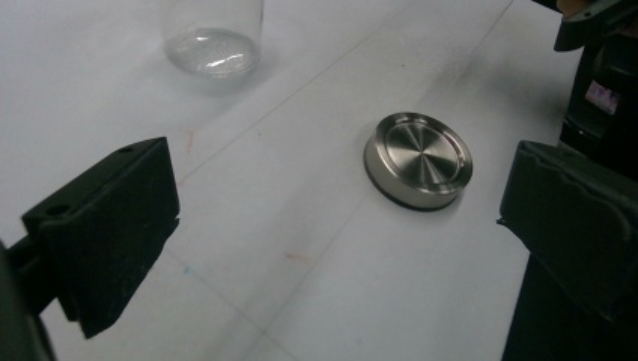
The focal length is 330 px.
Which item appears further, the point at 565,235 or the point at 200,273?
the point at 200,273

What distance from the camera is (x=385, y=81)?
11.46 inches

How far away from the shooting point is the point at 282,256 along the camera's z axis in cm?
18.0

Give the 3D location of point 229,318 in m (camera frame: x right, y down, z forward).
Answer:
(-0.043, 0.066, 0.157)

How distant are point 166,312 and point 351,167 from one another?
0.139 metres

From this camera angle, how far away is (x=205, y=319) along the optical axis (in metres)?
0.155

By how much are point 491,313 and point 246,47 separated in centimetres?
24.9

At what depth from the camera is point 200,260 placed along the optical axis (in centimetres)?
17.0

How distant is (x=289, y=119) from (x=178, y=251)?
0.120 metres

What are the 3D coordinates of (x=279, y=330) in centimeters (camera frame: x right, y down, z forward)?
(-2.0, 7.3, 15.9)

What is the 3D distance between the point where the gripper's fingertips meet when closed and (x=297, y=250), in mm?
90

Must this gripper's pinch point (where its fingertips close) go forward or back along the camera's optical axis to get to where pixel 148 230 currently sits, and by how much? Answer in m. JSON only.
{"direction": "back", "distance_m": 0.033}

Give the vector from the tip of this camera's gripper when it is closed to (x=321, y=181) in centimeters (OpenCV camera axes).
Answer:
(-0.3, 0.5, 10.7)

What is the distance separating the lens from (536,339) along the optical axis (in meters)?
0.184

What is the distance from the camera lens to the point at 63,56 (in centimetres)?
23.2

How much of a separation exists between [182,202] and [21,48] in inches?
6.74

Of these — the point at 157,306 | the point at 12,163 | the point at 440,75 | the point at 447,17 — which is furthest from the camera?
the point at 447,17

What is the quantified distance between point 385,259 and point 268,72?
17.3cm

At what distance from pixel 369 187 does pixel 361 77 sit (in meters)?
0.117

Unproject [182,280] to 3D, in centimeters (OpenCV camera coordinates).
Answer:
(-6.8, 5.0, 16.3)

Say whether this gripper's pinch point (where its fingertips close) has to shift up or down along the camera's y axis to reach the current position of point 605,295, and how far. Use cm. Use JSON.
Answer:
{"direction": "down", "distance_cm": 2.6}

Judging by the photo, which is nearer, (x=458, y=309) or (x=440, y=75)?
(x=458, y=309)

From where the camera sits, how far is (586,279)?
0.063 m

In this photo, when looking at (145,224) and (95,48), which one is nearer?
(145,224)

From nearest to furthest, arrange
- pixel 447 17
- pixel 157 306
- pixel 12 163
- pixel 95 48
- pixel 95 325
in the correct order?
1. pixel 95 325
2. pixel 157 306
3. pixel 12 163
4. pixel 95 48
5. pixel 447 17

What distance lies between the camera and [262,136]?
22.7 centimetres

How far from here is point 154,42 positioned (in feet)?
0.852
